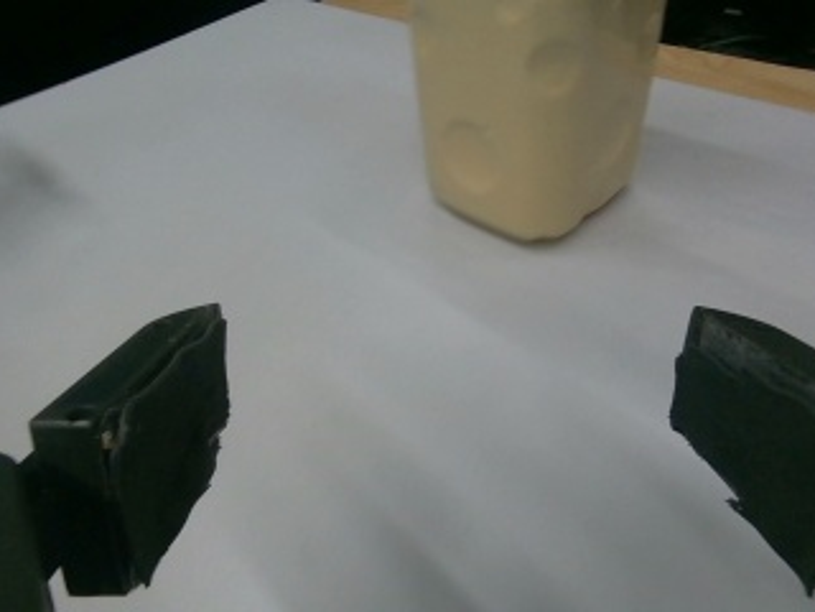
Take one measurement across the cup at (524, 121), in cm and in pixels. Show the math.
Actual size: about 9.6 cm
Opposite edges: (421, 121), (643, 121)
Apparent size = 643 - 421 = 222 px
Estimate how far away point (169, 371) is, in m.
0.072
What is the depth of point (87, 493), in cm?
6.2
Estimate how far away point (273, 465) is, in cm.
19.3
